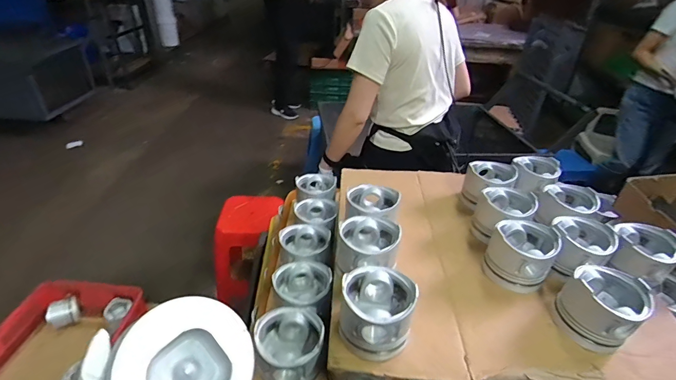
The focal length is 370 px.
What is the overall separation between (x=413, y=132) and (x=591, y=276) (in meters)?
0.70

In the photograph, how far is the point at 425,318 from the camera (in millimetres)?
581

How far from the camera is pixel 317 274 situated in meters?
0.71

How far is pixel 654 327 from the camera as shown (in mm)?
610

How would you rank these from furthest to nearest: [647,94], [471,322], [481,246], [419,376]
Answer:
[647,94] > [481,246] > [471,322] > [419,376]

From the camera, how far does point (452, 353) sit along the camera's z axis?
54.1 cm

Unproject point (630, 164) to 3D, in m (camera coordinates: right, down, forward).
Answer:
(1.777, -0.155, 2.282)

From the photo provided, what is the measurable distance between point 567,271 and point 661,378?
0.18 m

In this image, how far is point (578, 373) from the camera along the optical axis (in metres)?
0.52

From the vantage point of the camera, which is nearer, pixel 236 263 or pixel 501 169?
pixel 501 169

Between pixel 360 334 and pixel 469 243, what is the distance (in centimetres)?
34.1

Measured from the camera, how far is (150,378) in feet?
0.95

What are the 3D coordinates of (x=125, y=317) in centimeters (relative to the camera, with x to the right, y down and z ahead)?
(-82.9, 49.7, 146.1)

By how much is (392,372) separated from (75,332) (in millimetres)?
1548

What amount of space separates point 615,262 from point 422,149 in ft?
2.06

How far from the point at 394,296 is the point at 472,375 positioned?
0.475ft

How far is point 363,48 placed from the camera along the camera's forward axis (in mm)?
1044

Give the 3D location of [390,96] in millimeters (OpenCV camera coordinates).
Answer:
(158, -281, 1128)

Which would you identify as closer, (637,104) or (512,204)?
(512,204)

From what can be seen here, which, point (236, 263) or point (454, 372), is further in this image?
point (236, 263)

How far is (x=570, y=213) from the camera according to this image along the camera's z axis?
0.73 metres

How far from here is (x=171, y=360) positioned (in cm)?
30.2

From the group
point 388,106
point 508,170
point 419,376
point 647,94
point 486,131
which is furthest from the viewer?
point 486,131
